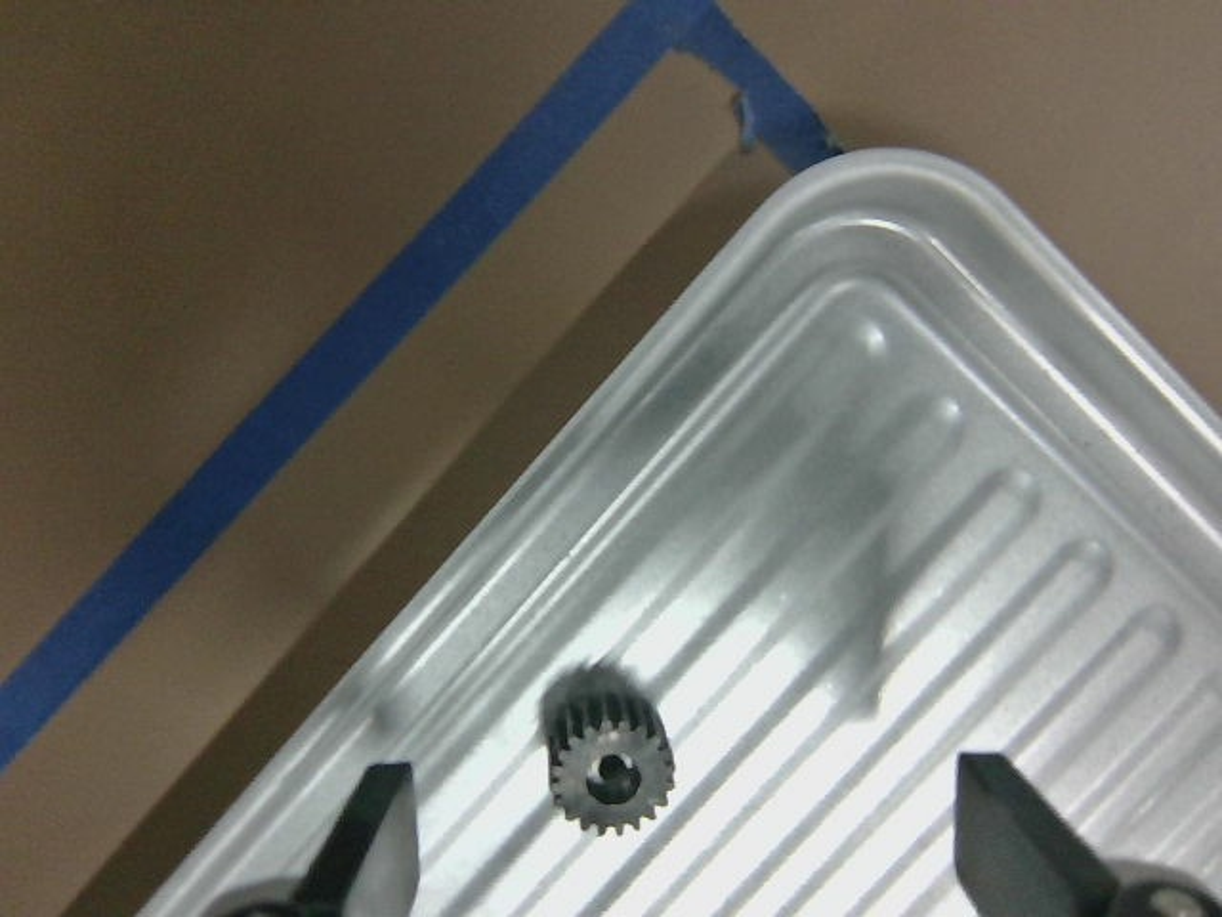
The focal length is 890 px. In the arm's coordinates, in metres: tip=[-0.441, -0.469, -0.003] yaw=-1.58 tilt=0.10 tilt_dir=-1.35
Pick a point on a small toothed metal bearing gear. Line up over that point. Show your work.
Small toothed metal bearing gear: pixel (608, 749)
Spot straight below the gripper: (679, 775)
Offset right in the picture ≈ -0.014 m
Offset up in the picture ≈ 0.010 m
Picture right, in the arm's axes = (cos(yaw), sin(yaw)) = (cos(-1.58), sin(-1.58)) = (-0.009, -1.000)
Picture up, in the arm's axes = (-sin(yaw), cos(yaw)) = (1.000, -0.009)
Move = offset right × picture right + offset up × picture up = -0.014 × (-0.009, -1.000) + 0.010 × (1.000, -0.009) = (0.010, 0.014) m
Target = tip + move = (-0.441, -0.469) + (0.010, 0.014) = (-0.431, -0.455) m
Distance to move = √(0.010² + 0.014²) = 0.017 m
Lined up before moving (within 0.02 m)? 0.017 < 0.02, so yes
